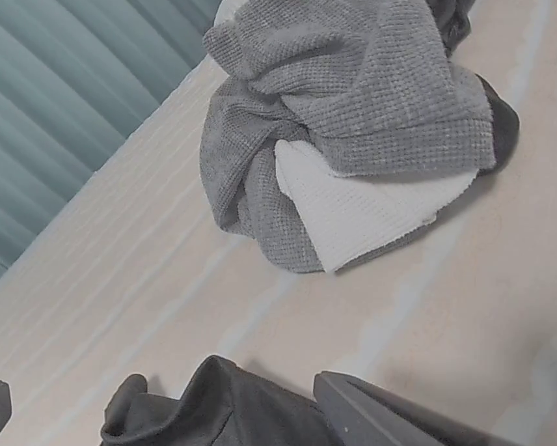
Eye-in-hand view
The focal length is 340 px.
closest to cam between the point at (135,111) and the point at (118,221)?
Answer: point at (118,221)
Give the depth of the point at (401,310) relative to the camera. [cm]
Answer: 17.2
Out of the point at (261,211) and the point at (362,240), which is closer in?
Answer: point at (362,240)
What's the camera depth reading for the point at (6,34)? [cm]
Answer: 85.4
